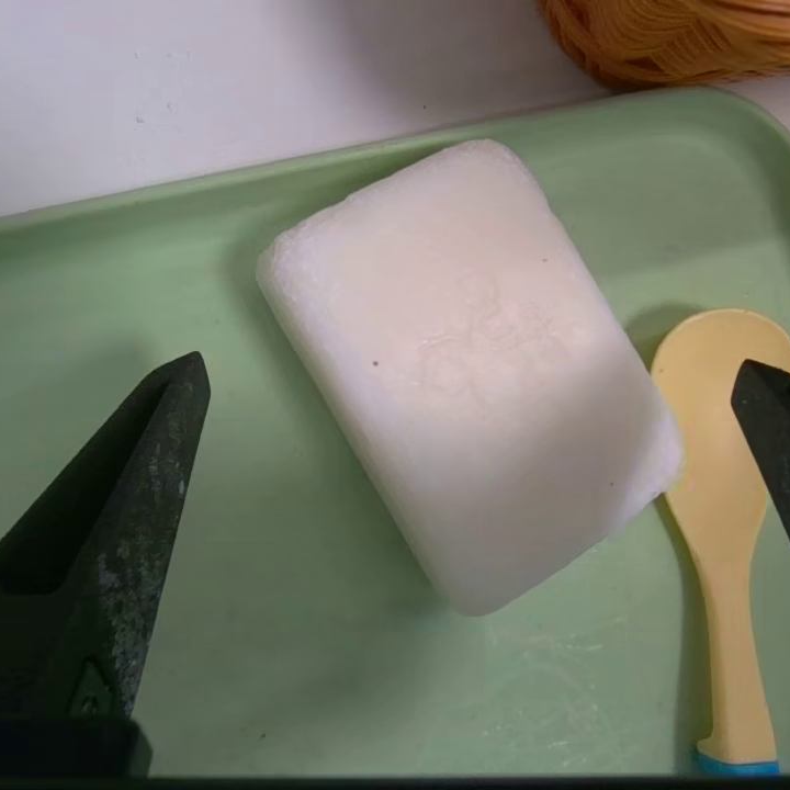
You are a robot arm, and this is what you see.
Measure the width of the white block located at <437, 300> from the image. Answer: Maybe 60 mm.
